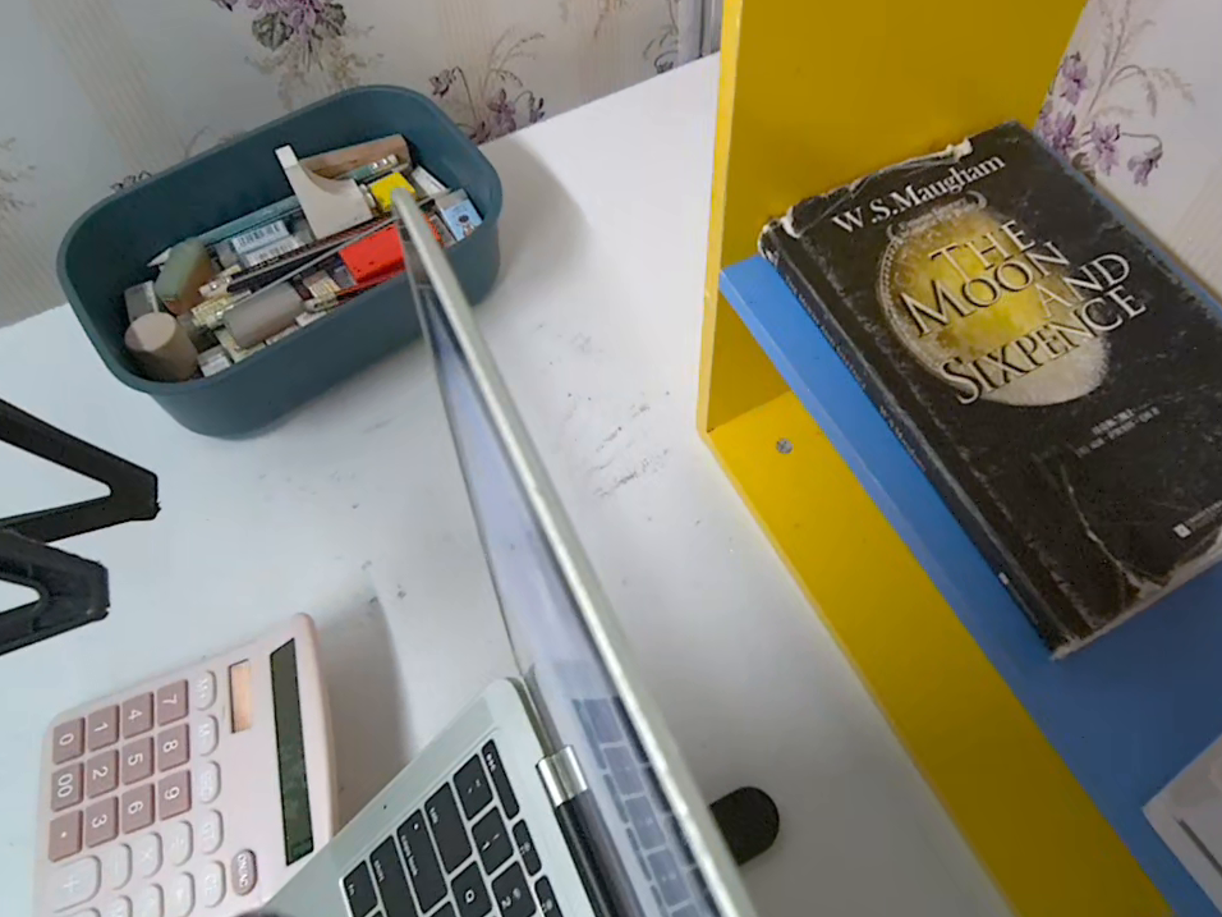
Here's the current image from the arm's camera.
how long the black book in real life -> 0.218 metres.
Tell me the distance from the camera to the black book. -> 0.351 metres.
